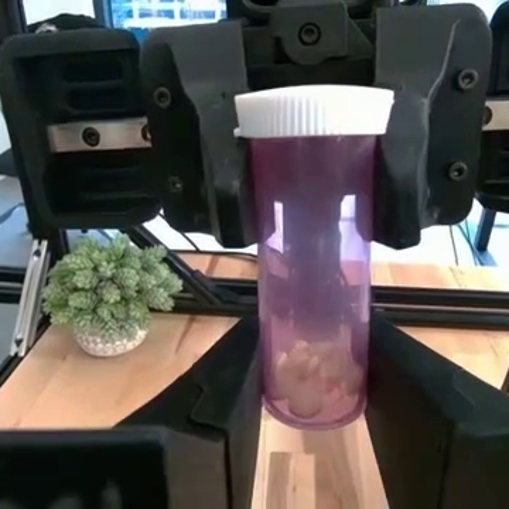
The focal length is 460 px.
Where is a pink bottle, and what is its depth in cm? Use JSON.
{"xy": [311, 126], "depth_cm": 8.0}
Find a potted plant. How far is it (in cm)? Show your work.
Location: (113, 282)
Endpoints: (74, 331), (145, 249)
Apparent size = sqrt((145 - 74)^2 + (331 - 249)^2) = 108 px
Physical size ≈ 12.4 cm
Distance from the camera = focal length * physical size / apparent size = 460 * 12.4 / 108 = 52.8 cm
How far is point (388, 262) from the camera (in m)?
0.800
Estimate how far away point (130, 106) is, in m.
0.138
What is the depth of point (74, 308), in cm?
51.0
